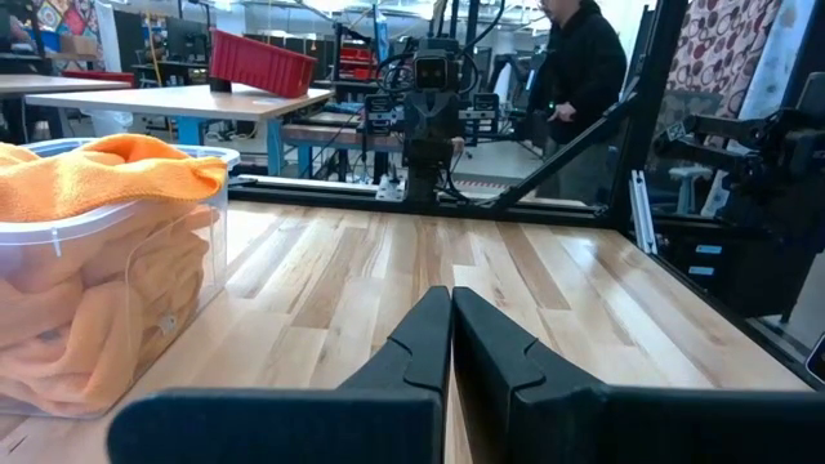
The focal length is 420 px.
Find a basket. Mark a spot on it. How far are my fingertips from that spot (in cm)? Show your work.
Where the fingertips would meet: at (454, 308), depth ≈ 11.0 cm
Basket: at (253, 63), depth ≈ 190.1 cm
Forward = object depth − fingertip depth = 190.1 − 11.0 = 179.1 cm
Right of the fingertips ≈ -75.2 cm
Down from the fingertips ≈ -80.6 cm
Straight-line distance = √(forward² + right² + down²) = √(179.1² + (-75.2)² + (-80.6)²) = 210.3 cm
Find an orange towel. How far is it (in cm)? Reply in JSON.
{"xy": [124, 168], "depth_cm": 27.8}
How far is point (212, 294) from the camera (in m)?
0.448
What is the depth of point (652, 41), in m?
0.651
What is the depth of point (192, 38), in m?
3.828
